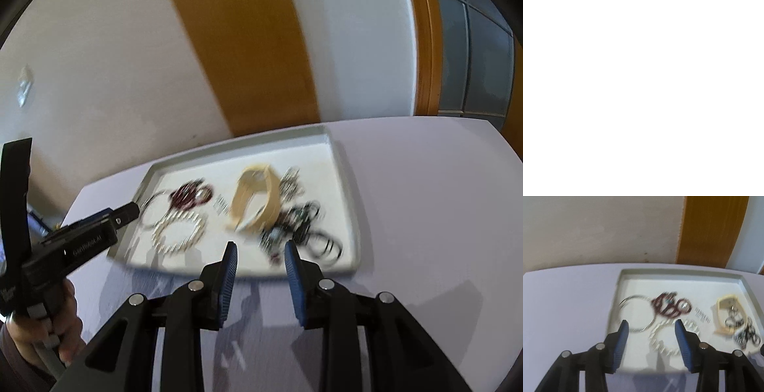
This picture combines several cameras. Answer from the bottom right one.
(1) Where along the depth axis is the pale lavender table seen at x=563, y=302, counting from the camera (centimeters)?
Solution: 23 cm
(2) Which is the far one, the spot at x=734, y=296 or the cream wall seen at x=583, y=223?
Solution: the cream wall seen at x=583, y=223
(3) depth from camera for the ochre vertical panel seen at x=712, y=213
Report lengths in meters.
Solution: 0.20 m
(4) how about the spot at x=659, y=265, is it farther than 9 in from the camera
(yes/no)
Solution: yes
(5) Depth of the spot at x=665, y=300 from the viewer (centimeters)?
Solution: 23 cm
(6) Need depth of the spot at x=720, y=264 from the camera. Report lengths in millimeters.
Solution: 307 mm
